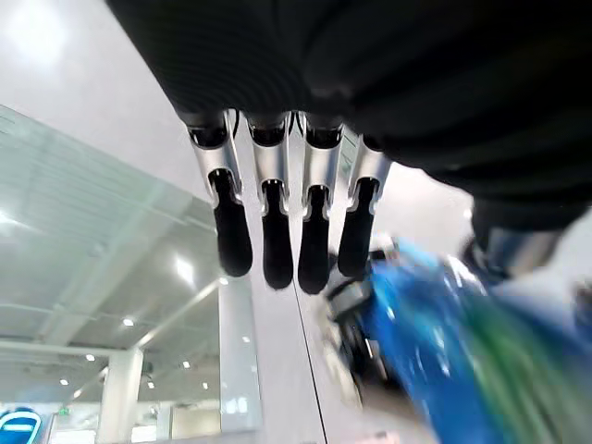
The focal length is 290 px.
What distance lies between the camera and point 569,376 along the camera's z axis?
13.6 centimetres

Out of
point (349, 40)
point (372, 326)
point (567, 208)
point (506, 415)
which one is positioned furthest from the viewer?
point (372, 326)

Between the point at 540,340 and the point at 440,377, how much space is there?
0.177 feet

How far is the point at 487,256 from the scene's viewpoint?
0.594 ft

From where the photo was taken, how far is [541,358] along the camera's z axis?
14.6 cm

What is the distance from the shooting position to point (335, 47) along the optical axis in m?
0.06

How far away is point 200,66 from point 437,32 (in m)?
0.05

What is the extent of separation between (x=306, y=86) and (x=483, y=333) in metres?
0.17

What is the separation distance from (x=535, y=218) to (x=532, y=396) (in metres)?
0.09

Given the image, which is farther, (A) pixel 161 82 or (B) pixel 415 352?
(B) pixel 415 352

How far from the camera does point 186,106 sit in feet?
0.24

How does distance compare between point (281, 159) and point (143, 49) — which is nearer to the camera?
point (143, 49)

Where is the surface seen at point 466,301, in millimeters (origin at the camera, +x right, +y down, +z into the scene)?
(99, 37, 176)

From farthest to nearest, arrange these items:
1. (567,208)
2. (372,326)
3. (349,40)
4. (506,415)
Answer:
(372,326) → (506,415) → (567,208) → (349,40)

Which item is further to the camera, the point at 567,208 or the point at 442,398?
the point at 442,398

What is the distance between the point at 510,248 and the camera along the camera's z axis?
160mm

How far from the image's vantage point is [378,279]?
8.56 inches

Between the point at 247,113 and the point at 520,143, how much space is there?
66 mm

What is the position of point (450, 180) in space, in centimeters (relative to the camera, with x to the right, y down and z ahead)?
(4.3, -1.7, 8.4)

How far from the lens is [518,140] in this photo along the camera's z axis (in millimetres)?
61

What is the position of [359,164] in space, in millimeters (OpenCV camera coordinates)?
(23, -31, 118)

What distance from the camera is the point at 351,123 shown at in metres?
0.07
